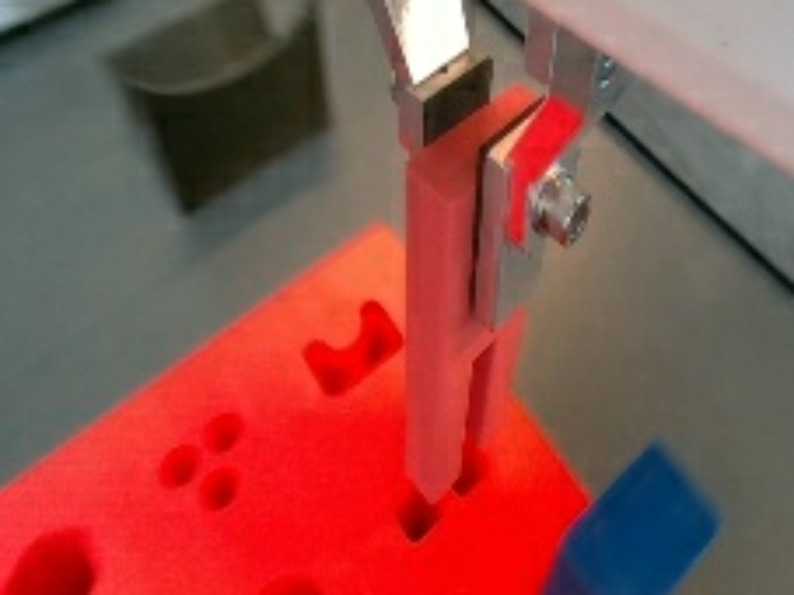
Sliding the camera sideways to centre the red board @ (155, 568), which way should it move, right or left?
left

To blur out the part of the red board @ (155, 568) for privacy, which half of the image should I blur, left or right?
left

